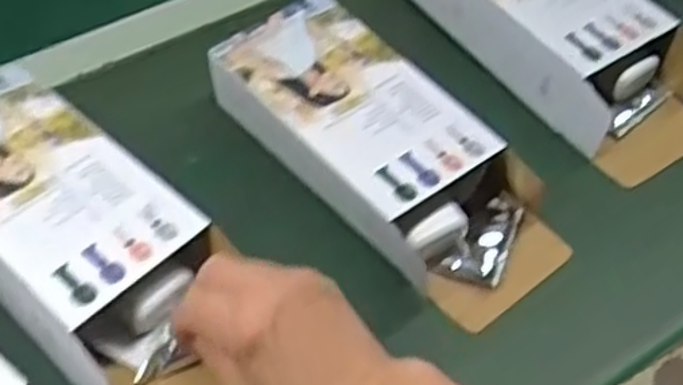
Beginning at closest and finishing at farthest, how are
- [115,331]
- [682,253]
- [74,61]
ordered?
1. [115,331]
2. [682,253]
3. [74,61]

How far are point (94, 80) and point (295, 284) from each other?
1.050 feet

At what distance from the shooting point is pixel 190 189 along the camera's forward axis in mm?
596

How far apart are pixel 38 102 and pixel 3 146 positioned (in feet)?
0.132

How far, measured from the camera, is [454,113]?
0.556 m

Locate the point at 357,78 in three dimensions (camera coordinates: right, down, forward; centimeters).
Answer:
(1.1, -7.5, 57.3)

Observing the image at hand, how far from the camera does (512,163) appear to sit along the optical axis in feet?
1.811

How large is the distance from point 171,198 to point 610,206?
296mm

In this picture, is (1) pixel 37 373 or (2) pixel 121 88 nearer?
(1) pixel 37 373

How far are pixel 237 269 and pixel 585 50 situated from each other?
30.3 cm

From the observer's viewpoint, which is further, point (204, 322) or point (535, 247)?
point (535, 247)

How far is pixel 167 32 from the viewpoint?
683 mm

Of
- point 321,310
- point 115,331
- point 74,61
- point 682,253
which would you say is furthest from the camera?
point 74,61

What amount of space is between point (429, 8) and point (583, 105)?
0.522 feet

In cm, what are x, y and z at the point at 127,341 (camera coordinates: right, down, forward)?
(-12.5, 8.7, 50.6)

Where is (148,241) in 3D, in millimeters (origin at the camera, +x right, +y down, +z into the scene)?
(-109, 28, 493)

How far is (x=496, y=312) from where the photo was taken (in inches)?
20.61

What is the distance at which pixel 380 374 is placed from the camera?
420 mm

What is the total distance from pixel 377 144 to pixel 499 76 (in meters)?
0.150

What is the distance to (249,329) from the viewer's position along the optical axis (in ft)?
1.351

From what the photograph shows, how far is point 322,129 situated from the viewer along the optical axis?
0.546 meters

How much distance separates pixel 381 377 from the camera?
0.419 metres

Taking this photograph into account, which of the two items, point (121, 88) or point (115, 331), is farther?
point (121, 88)
